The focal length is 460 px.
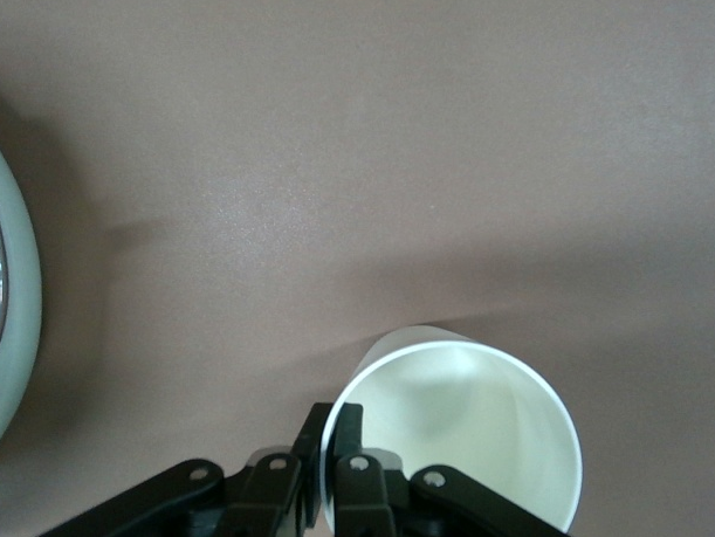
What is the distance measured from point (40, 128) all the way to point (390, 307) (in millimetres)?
189

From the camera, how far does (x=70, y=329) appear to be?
0.223 m

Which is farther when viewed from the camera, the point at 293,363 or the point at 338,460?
the point at 293,363

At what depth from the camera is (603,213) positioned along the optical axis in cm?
19.9

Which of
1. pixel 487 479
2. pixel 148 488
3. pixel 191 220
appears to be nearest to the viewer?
pixel 148 488

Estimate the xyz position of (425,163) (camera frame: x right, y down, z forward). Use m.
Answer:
(0.031, -0.047, 0.205)

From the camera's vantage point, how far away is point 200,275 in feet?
0.711

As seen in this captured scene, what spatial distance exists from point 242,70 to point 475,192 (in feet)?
0.395

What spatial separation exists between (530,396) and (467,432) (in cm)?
4.1

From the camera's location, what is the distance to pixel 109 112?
0.217 metres

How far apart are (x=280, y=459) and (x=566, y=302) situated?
14.5 cm

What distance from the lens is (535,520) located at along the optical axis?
0.310 ft

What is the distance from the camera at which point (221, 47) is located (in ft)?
0.690

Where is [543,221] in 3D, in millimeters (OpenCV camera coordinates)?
(83, -21, 201)

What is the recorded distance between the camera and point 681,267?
0.646ft

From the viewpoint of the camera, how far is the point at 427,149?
8.04 inches

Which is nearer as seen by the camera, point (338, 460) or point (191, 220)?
point (338, 460)

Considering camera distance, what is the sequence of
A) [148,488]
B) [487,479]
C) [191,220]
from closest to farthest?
[148,488]
[487,479]
[191,220]

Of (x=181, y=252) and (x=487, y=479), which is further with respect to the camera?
(x=181, y=252)

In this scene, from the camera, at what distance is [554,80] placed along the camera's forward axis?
0.198 metres

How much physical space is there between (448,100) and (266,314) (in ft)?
0.422

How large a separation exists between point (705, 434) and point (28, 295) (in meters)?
0.301

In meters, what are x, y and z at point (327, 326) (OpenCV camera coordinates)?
(-0.014, 0.027, 0.212)
